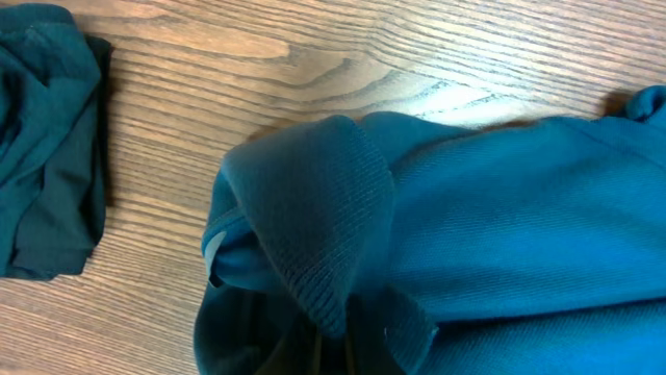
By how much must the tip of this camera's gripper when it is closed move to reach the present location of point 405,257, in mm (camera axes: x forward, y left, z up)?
(87, -39, -4)

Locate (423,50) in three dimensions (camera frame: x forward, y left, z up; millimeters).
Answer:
(210, -55, 86)

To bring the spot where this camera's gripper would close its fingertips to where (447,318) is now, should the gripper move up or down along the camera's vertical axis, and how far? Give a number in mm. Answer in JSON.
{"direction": "down", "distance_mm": 35}

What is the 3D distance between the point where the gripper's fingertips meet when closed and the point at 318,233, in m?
0.02

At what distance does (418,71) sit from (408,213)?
9.1 centimetres

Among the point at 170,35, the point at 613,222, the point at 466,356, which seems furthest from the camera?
the point at 170,35

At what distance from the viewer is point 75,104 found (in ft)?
0.61

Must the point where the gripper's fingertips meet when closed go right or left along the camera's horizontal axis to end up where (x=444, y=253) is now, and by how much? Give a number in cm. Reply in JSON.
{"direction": "right", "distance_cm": 6.1}

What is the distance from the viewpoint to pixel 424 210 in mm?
191

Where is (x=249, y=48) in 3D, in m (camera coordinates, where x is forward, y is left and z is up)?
(0.216, 0.055, 0.090)

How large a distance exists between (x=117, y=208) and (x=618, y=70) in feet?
1.12

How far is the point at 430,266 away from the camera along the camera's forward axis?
18.2cm

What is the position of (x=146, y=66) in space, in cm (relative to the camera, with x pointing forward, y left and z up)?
(22.2, 12.5, 8.1)

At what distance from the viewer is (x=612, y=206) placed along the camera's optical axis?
0.20m

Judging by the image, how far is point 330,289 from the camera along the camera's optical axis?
85mm

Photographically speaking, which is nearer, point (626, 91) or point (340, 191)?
point (340, 191)

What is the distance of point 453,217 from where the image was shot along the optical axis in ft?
0.62

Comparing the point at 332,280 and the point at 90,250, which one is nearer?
the point at 332,280

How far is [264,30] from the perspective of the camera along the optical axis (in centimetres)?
21.4

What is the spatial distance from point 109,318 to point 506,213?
0.941 feet

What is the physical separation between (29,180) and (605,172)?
0.34 meters

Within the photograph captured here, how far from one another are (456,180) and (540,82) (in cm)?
8.5

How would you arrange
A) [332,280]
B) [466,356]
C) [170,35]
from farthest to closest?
[170,35] > [466,356] > [332,280]

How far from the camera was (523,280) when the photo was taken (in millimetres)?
186

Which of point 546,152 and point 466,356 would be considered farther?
point 546,152

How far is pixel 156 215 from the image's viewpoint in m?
0.24

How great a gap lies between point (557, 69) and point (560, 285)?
5.13 inches
